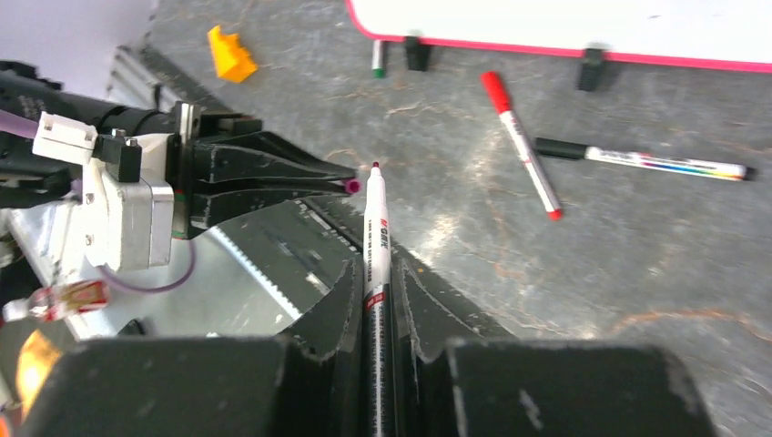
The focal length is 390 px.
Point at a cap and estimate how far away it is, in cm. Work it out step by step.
Pixel: (551, 147)
Opposite edges: (535, 145), (584, 153)
Apparent span = √((584 - 535)² + (153 - 145)²) = 50 px
Physical span ≈ 3.8 cm
Distance = focal length · physical span / apparent span = 390 · 3.8 / 50 = 29.6 cm
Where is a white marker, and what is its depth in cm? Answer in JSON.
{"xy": [376, 229], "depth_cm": 15.3}
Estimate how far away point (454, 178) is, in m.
0.372
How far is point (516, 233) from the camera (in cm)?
34.4
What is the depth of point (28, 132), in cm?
19.2
